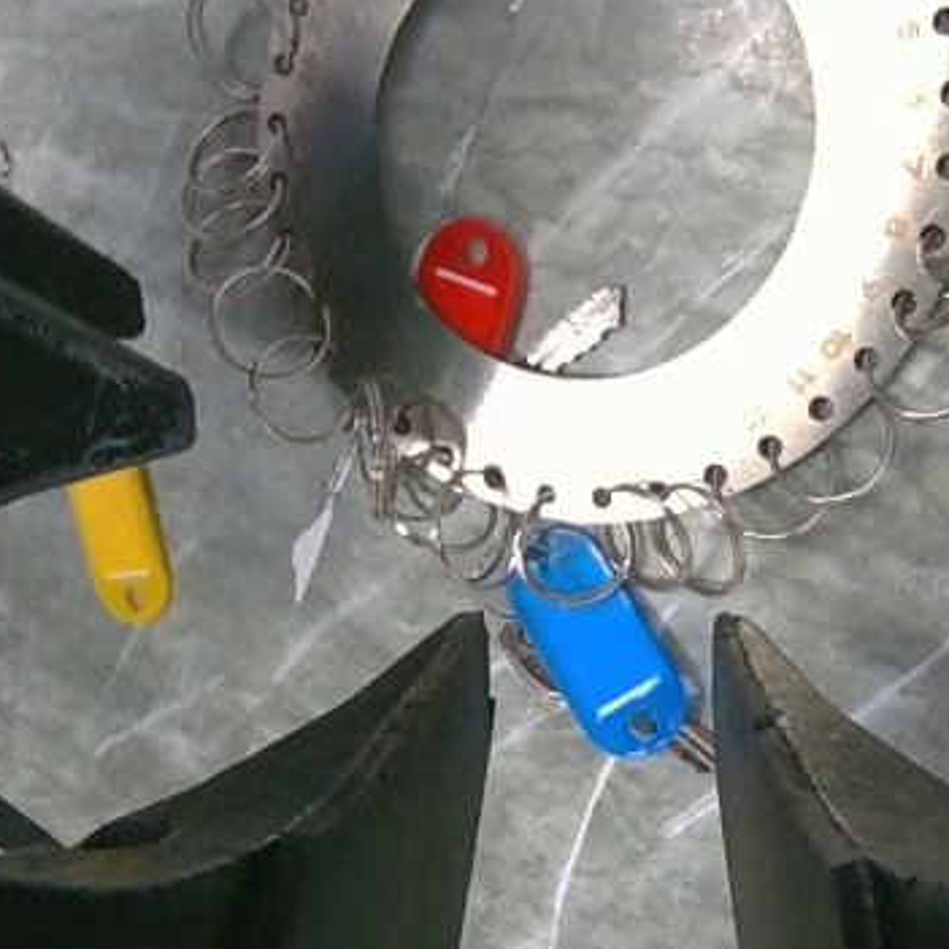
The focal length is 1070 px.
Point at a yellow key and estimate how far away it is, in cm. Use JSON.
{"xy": [112, 506], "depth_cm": 24.7}
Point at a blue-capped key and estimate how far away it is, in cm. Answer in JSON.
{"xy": [617, 677], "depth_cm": 20.6}
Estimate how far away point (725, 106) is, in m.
0.19
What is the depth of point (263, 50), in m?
0.22
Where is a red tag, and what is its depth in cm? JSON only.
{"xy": [471, 263], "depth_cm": 20.5}
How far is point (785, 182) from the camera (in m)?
0.19
